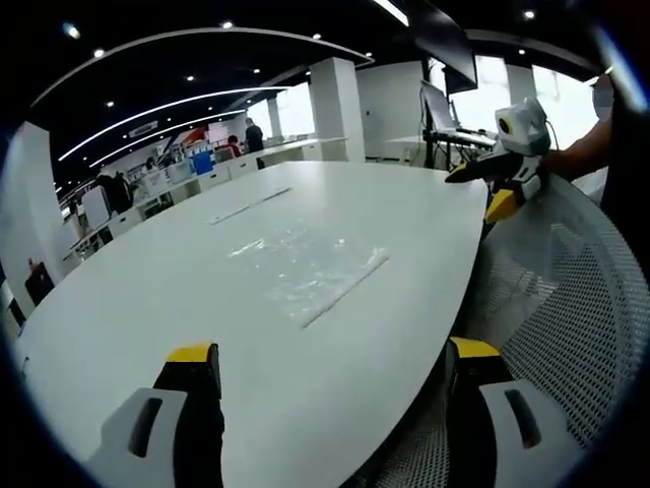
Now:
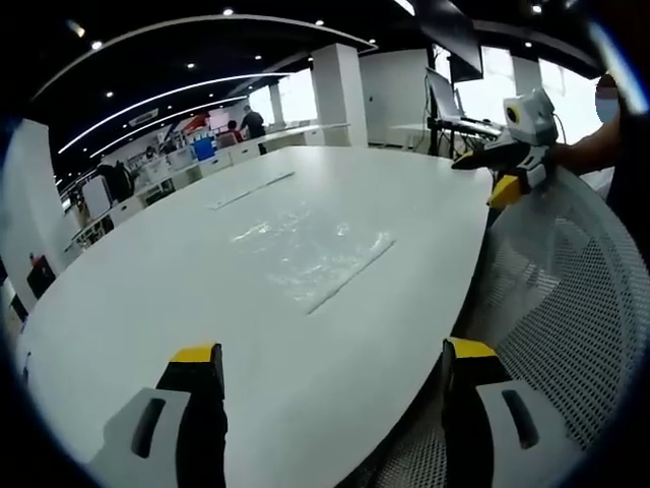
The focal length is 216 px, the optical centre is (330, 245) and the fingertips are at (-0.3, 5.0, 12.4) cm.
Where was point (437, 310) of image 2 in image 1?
[429, 327]
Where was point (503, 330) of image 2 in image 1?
[500, 339]
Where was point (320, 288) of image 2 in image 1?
[315, 303]
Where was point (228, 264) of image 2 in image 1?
[225, 279]
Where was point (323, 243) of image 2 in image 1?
[319, 259]
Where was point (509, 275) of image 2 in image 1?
[505, 284]
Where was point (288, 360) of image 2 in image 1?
[284, 372]
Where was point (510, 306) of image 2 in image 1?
[506, 315]
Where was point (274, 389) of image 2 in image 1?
[270, 399]
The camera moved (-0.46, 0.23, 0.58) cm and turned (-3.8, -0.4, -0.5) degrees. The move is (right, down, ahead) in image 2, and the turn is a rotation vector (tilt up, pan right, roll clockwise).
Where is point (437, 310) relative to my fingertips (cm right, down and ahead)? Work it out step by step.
Same point in image 1: (429, 327)
Lens distortion: too large to triangulate
Depth ≈ 20.0 cm
Right of the camera ≈ 11.2 cm
Down from the camera ≈ 6.9 cm
Offset = (right, down, depth) − fingertips = (11.2, 6.9, 20.0) − (-0.3, 5.0, 12.4) = (11.5, 1.9, 7.6) cm
If I closed now, would that point be between the fingertips? no
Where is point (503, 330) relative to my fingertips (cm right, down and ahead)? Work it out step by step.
Same point in image 1: (500, 339)
Lens distortion: too large to triangulate
Depth ≈ 14.7 cm
Right of the camera ≈ 16.9 cm
Down from the camera ≈ 8.4 cm
Offset = (right, down, depth) − fingertips = (16.9, 8.4, 14.7) − (-0.3, 5.0, 12.4) = (17.2, 3.4, 2.3) cm
If I closed now, would that point be between the fingertips? no
